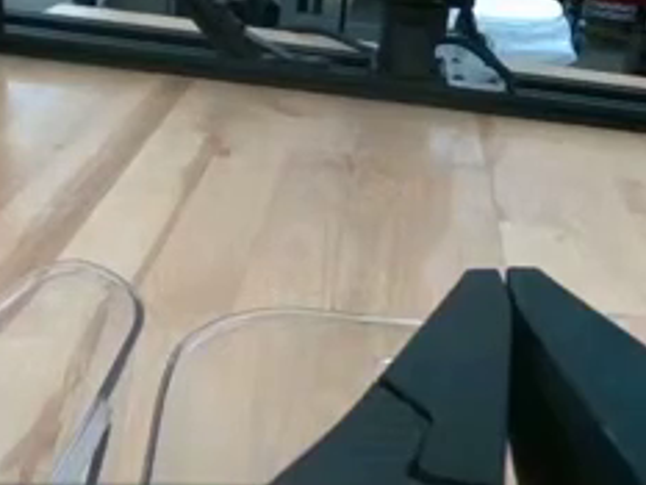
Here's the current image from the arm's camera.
**Does the surface at (145, 342) or the surface at (408, 206) sit farther from the camera?**
surface at (408, 206)

**what is the distance from camera to the surface at (522, 81) minus the distance to the surface at (159, 453)
Report lengths in millimetres.**
418

**Estimate depth: the surface at (217, 375). Report lengths in millimetres.**
397

**Would the surface at (273, 403) be more than 920 millimeters from the camera in this shot?**
No

